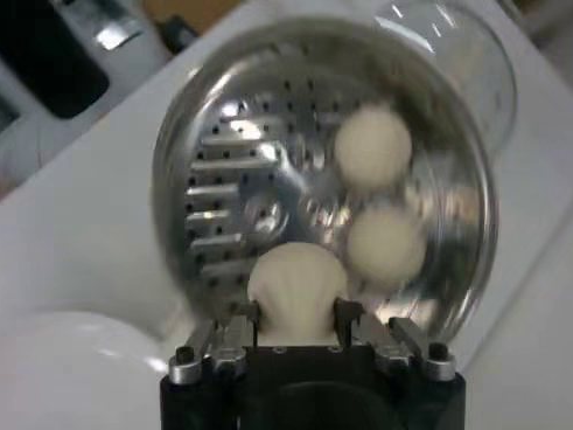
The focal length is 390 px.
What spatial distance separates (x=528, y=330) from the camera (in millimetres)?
531

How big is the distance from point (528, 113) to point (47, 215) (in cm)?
74.2

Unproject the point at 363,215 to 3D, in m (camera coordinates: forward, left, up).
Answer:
(0.370, -0.074, -0.001)

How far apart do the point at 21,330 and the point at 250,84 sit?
357mm

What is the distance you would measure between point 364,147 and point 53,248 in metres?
0.370

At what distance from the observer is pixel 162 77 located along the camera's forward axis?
0.511 metres

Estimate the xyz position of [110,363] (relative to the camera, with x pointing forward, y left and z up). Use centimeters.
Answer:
(43.2, 20.2, -17.1)

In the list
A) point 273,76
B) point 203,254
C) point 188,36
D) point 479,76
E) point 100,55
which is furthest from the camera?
point 188,36

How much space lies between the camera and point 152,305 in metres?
0.463

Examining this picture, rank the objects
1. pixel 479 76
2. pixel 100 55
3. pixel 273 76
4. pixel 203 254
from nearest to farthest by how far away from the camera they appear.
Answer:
1. pixel 203 254
2. pixel 273 76
3. pixel 479 76
4. pixel 100 55

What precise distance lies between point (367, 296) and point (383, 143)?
146 mm

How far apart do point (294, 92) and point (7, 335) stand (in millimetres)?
398

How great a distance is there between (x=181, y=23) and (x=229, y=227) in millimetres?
1166

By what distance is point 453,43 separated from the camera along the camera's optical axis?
0.629m

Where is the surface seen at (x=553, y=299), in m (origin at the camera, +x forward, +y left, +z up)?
(0.536, -0.374, -0.118)

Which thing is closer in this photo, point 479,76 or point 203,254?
point 203,254

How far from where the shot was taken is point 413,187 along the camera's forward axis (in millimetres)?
404

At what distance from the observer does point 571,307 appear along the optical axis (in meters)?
0.509

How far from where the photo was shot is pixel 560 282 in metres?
0.551

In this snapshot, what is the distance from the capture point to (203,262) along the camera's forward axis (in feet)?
1.126

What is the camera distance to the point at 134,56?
1.003 meters

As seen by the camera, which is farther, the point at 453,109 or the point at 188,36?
the point at 188,36

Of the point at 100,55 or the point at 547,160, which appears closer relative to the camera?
the point at 547,160
